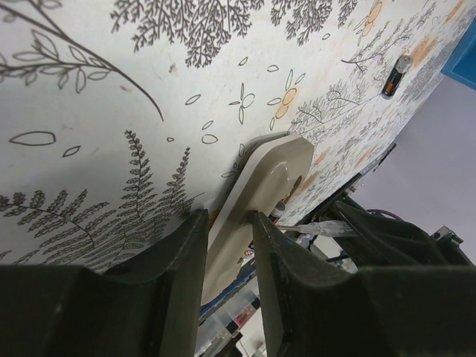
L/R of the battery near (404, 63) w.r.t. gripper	right
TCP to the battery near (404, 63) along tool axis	13.1 cm
